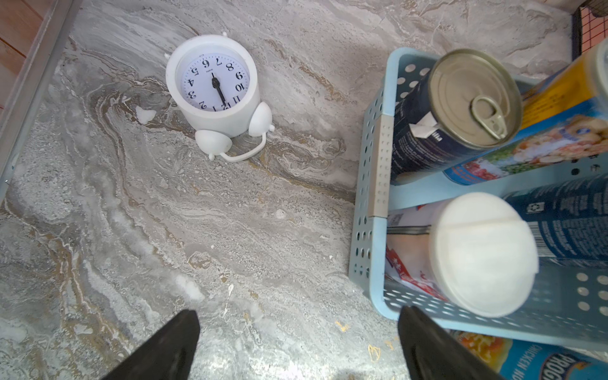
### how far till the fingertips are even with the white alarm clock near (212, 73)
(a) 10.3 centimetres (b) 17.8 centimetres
b

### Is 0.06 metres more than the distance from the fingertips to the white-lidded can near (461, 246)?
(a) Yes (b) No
b

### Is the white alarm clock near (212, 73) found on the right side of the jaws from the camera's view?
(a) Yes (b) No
b

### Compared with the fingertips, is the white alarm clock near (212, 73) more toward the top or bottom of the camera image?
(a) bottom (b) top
b

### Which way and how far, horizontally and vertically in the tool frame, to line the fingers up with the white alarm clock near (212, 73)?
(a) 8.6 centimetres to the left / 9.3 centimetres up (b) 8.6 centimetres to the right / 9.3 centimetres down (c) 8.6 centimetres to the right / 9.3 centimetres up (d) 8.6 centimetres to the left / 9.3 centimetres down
a

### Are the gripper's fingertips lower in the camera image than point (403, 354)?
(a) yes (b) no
b

